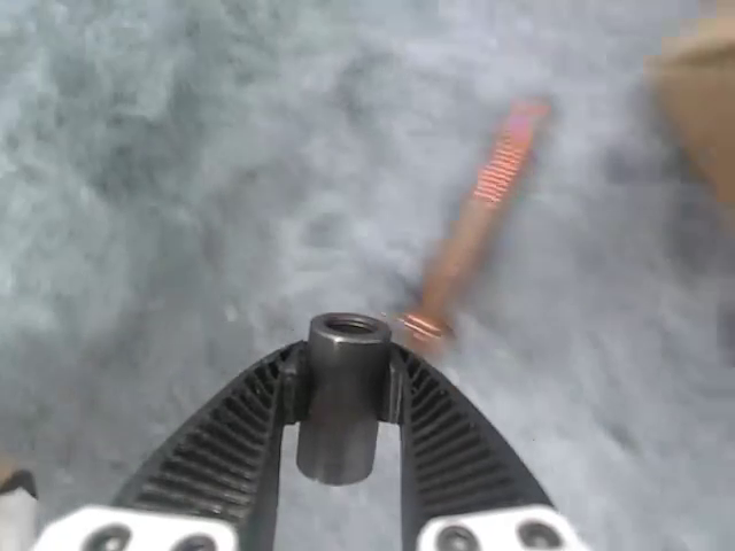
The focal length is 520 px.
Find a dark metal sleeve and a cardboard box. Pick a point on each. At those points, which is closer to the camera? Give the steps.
Dark metal sleeve: pixel (341, 404), depth ≈ 11.6 cm
Cardboard box: pixel (701, 103), depth ≈ 13.7 cm
Compare the depths: 11.6 < 13.7
Closer to the camera: dark metal sleeve
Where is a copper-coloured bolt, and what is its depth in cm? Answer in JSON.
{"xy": [471, 224], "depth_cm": 14.9}
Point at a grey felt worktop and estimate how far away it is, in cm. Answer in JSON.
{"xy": [173, 172], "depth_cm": 14.8}
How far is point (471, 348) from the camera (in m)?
0.160
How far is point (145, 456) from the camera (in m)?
0.174
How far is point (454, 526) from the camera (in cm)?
7.7
